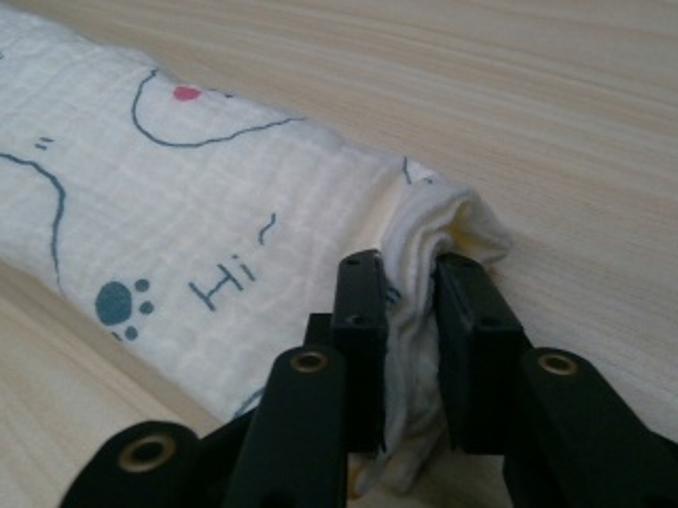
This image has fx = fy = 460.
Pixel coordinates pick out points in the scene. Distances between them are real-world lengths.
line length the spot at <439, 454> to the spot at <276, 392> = 4 cm
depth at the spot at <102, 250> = 10 cm
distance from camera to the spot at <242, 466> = 5 cm
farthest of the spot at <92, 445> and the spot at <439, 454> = The spot at <92, 445>
